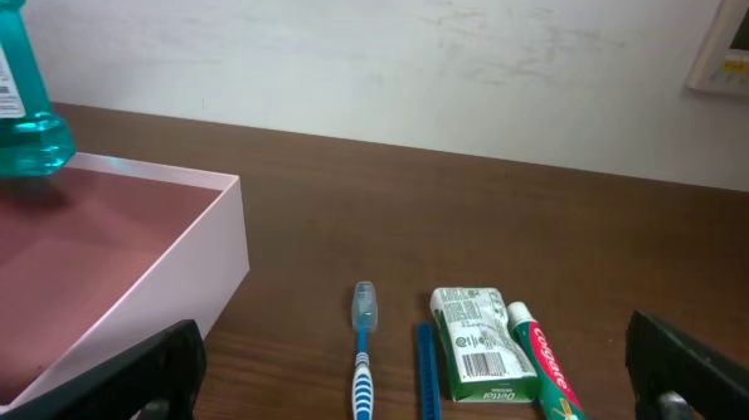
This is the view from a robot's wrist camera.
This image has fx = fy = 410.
> If a vertical line through the gripper splits the frame and I delete the piece lacking the teal bottle at pixel (x=38, y=149), is it the left or right piece that gets deleted?
right
> Would 'it's to the right of the blue comb at pixel (x=426, y=350)' be a correct hint for locating the toothpaste tube at pixel (x=558, y=399) in this photo?
yes
> Which side of the teal bottle at pixel (x=38, y=149) needs a block so the toothpaste tube at pixel (x=558, y=399) can't slide sideways into it, right or left, from the camera's view?
right
> Suppose a haze effect is added that grows stronger toward the top of the picture; which of the teal bottle at pixel (x=38, y=149) or the toothpaste tube at pixel (x=558, y=399) looks hazier?
the teal bottle
